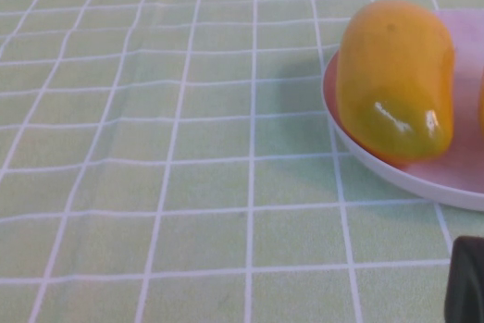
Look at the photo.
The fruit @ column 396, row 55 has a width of 0.06 metres.
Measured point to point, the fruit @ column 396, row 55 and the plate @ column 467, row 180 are 0.08 metres apart.
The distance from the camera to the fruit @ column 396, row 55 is 0.29 metres.
